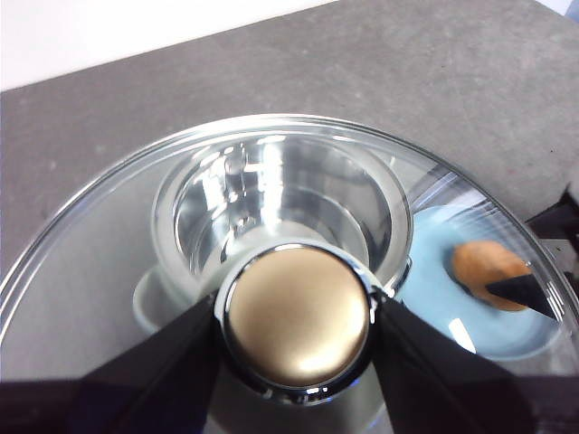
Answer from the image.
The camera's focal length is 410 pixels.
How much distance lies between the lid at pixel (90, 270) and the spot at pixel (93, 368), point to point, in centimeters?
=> ~11.5 cm
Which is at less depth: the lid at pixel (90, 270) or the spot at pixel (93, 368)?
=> the spot at pixel (93, 368)
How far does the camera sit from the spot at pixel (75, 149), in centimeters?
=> ~59.9 cm
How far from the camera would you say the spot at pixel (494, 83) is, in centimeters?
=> ~72.1 cm
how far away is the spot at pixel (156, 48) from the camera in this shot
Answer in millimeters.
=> ~752 mm
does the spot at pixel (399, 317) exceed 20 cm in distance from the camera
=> no
